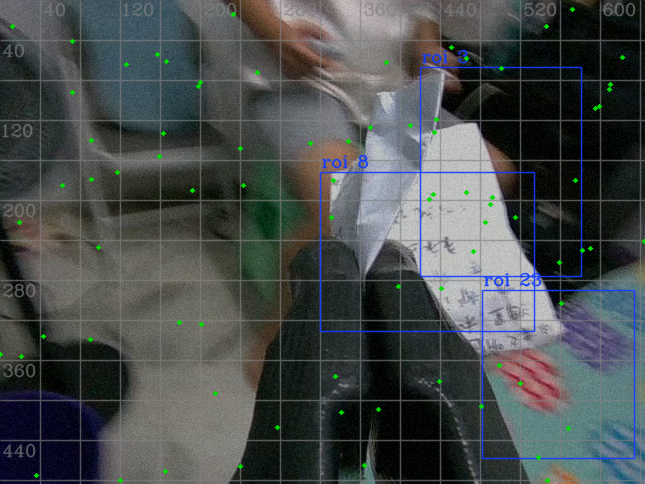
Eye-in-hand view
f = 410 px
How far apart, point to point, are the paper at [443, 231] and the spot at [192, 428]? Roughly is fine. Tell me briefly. My estimate is 92 cm.
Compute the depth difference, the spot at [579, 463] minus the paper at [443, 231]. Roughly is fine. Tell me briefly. The gap is 35 cm.
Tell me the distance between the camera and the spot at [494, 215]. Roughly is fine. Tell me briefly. 12 cm, roughly.
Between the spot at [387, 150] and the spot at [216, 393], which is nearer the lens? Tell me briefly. The nearer one is the spot at [387, 150].
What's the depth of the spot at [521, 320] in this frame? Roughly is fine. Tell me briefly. About 11 cm.
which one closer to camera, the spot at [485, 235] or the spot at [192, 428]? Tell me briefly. The spot at [485, 235] is in front.
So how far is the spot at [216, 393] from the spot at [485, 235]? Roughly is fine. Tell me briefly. Roughly 96 cm.
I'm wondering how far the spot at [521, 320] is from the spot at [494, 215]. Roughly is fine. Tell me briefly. Approximately 3 cm.
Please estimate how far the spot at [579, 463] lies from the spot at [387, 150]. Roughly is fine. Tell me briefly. Somewhere around 54 cm.
